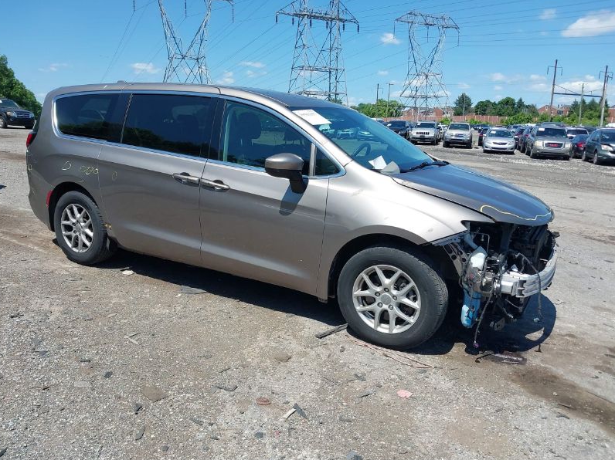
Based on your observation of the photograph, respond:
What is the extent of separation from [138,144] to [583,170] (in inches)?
812

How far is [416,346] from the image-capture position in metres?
4.40

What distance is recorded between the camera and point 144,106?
18.1 ft

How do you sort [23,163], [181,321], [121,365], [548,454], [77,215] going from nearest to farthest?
1. [548,454]
2. [121,365]
3. [181,321]
4. [77,215]
5. [23,163]

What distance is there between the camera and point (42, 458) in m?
2.91

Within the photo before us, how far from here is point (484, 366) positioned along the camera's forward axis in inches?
163

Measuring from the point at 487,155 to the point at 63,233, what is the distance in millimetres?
26928

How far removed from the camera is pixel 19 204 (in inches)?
370

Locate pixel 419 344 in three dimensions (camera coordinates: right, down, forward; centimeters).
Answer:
(86, 88, 426)

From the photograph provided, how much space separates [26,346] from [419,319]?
2930 mm

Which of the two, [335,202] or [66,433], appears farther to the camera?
[335,202]

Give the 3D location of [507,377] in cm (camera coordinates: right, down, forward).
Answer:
(144, 106, 401)

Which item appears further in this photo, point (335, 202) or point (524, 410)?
point (335, 202)

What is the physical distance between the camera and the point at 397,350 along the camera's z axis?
4.35m

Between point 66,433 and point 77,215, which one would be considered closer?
point 66,433

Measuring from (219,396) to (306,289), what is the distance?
1305mm

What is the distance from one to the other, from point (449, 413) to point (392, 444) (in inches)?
21.6

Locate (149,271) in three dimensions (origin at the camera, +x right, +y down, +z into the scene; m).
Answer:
(-1.72, 0.45, 6.04)

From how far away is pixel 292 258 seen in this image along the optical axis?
15.0ft

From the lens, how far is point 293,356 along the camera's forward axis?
13.7 feet

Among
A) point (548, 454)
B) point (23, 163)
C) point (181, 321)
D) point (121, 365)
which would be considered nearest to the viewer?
point (548, 454)

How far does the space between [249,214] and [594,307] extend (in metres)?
3.56

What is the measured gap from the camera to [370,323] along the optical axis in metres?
4.37
